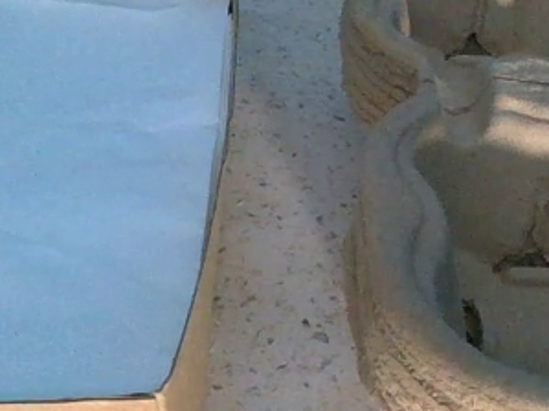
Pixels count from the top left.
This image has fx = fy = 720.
- For this image, determine the depth of the spot at pixel [186, 393]. Measure in cm.
- 15.6 centimetres
- Which is more close to camera, the spot at pixel [329, 10] or the spot at pixel [423, 169]?
- the spot at pixel [423, 169]
- depth check: the spot at pixel [470, 32] beyond the spot at pixel [70, 222]? Answer yes or no.
- yes
